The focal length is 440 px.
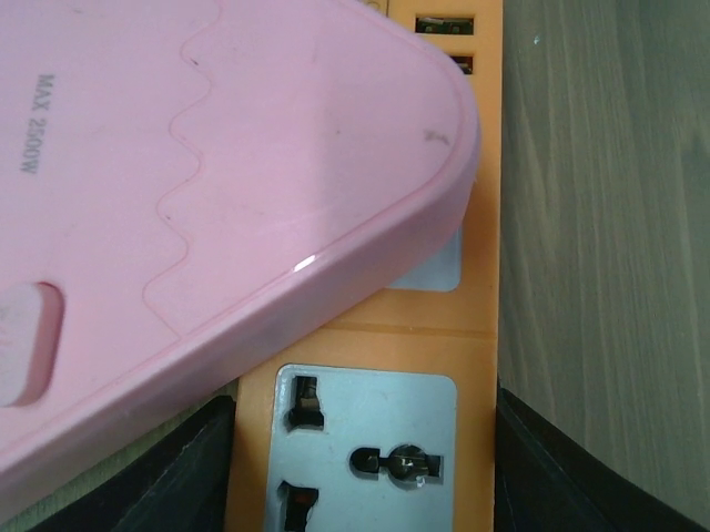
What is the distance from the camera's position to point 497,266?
3.28 inches

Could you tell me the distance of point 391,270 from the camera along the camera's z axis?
0.234 ft

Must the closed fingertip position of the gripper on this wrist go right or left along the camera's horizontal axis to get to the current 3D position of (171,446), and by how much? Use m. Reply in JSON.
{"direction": "left", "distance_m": 0.029}

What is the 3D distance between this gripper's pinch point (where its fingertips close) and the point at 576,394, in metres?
0.08

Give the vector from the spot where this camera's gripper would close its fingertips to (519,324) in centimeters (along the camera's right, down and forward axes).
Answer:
(4.9, -1.6, 3.7)

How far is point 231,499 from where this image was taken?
3.17 inches

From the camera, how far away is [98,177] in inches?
2.35

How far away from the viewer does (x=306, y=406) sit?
0.08 meters

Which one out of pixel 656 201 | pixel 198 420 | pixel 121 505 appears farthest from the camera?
pixel 656 201

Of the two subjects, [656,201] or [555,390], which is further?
[656,201]

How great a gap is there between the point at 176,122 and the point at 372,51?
0.03 meters

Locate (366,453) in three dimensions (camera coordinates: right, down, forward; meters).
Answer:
(0.002, 0.034, 0.079)

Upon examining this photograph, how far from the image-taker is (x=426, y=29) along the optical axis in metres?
0.10

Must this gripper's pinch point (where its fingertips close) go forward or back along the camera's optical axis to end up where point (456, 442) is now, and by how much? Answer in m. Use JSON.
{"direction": "back", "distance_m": 0.018}

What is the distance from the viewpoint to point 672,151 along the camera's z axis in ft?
0.52

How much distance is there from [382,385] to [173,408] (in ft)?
0.12

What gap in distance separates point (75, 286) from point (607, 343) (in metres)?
0.15

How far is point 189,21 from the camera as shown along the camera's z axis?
0.209 feet

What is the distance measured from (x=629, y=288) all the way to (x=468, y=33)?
0.10m

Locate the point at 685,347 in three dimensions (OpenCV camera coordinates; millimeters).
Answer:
(113, 28, 148)

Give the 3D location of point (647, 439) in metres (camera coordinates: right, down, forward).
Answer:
(0.094, 0.056, 0.139)

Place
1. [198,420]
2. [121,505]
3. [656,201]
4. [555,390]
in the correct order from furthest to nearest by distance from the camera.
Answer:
1. [656,201]
2. [555,390]
3. [198,420]
4. [121,505]

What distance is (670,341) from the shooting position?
0.15 m

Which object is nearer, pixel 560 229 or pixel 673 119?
pixel 560 229

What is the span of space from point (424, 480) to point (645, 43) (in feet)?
0.59

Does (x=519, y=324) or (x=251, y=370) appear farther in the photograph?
(x=519, y=324)

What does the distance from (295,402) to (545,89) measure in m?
0.13
